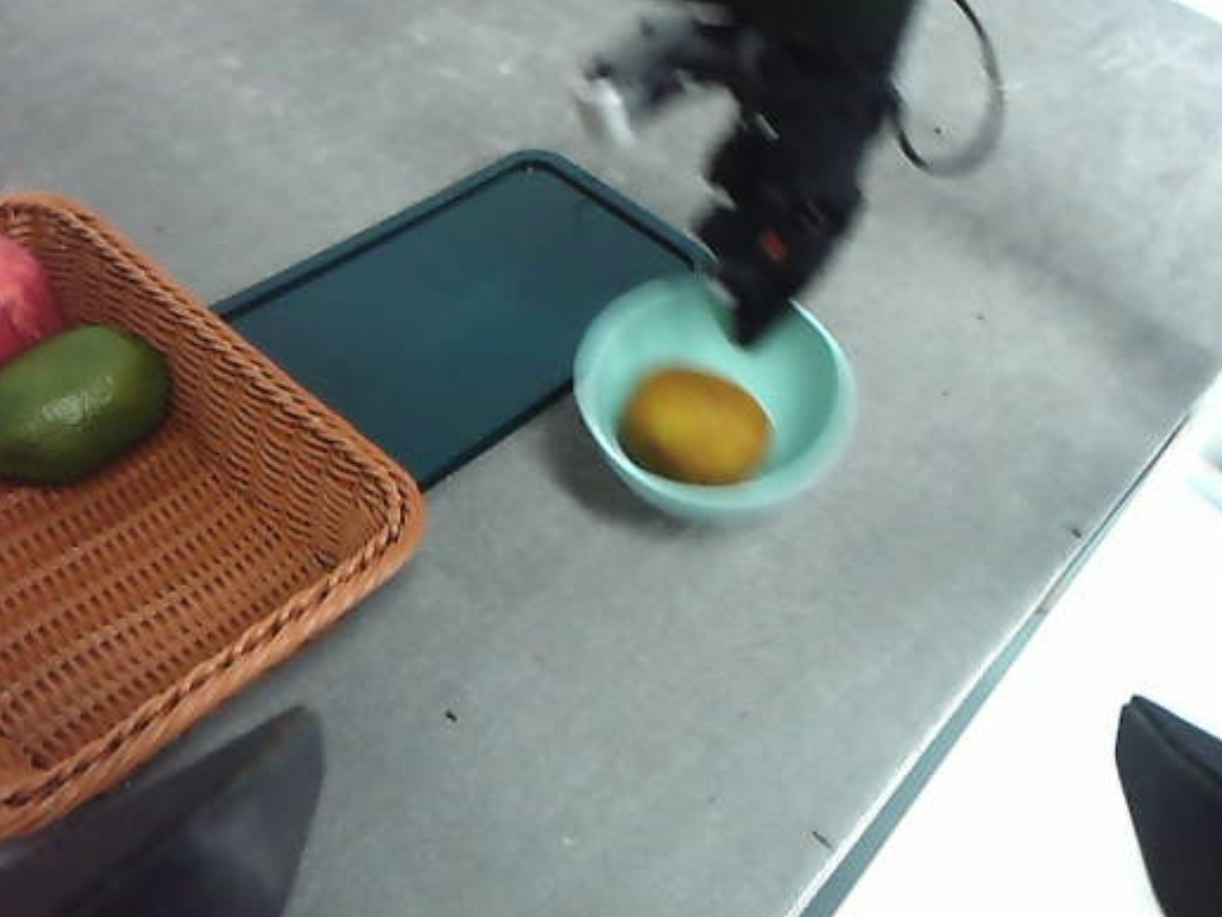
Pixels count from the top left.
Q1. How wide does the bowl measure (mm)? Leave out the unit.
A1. 127

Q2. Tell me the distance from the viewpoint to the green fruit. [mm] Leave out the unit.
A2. 449

